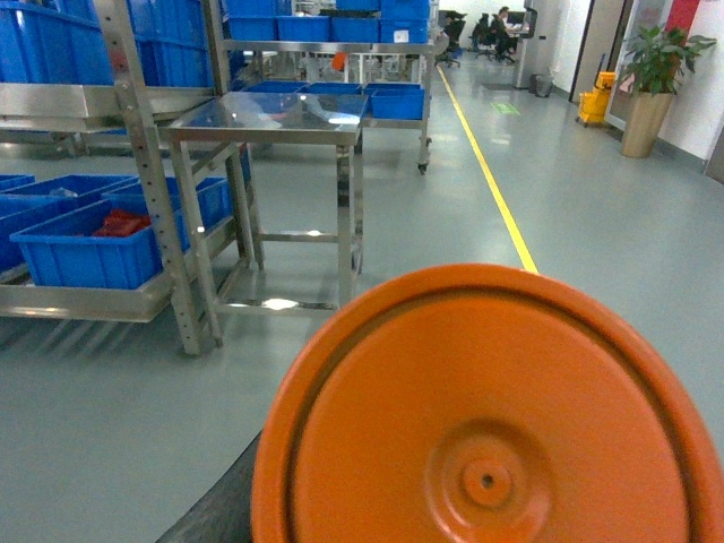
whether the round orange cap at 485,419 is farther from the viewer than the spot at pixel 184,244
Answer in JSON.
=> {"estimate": false}
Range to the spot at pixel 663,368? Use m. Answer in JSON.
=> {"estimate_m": 0.07}
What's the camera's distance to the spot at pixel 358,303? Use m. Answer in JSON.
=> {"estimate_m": 0.08}
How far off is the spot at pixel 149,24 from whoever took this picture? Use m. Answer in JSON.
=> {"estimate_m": 1.40}
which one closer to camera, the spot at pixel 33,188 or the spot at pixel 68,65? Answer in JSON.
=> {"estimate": "spot at pixel 68,65"}
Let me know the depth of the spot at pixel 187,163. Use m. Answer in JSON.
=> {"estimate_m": 1.31}
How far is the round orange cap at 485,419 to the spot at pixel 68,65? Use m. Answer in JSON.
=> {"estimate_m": 1.37}
